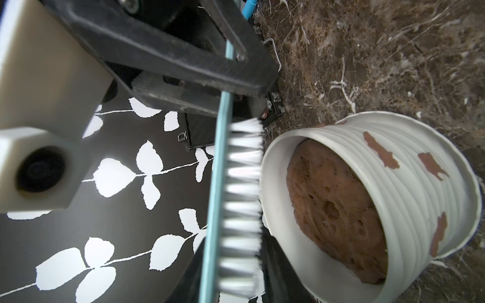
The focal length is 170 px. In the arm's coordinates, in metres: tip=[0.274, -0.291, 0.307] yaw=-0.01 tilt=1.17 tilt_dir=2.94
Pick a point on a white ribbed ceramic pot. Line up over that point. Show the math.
White ribbed ceramic pot: at (420, 182)
Spot straight below the gripper: (384, 188)
Gap right in the image ≈ 0.006 m
Gap up in the image ≈ -0.002 m
Image right, in the arm's axes = (cos(yaw), sin(yaw)) = (cos(-0.01), sin(-0.01)) = (1.000, -0.010)
Image up, in the arm's axes = (-sin(yaw), cos(yaw)) = (0.010, 1.000)
Move = gap right × image right + gap up × image up = 0.006 × (1.000, -0.010) + (-0.002) × (0.010, 1.000) = (0.006, -0.002) m
Goal = tip + move = (0.274, -0.291) + (0.006, -0.002) = (0.280, -0.293) m
Length of the move = √(0.006² + (-0.002)²) = 0.006 m
Lined up before moving (within 0.02 m)? 0.006 < 0.02, so yes
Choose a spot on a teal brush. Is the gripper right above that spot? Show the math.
Teal brush: at (226, 270)
Spot straight below the gripper: (384, 188)
Gap right in the image ≈ 0.021 m (measured in the arm's xy plane; from this camera angle, the point appears left of the landing spot)
Gap up in the image ≈ 0.012 m (measured in the arm's xy plane; from this camera angle, the point appears below the landing spot)
Image right, in the arm's axes = (cos(yaw), sin(yaw)) = (cos(-0.01), sin(-0.01)) = (1.000, -0.010)
Image up, in the arm's axes = (-sin(yaw), cos(yaw)) = (0.010, 1.000)
Move = gap right × image right + gap up × image up = 0.021 × (1.000, -0.010) + 0.012 × (0.010, 1.000) = (0.021, 0.012) m
Goal = tip + move = (0.274, -0.291) + (0.021, 0.012) = (0.295, -0.279) m
Length of the move = √(0.021² + 0.012²) = 0.024 m
Lined up (within 0.02 m)? 0.024 ≥ 0.02, so no
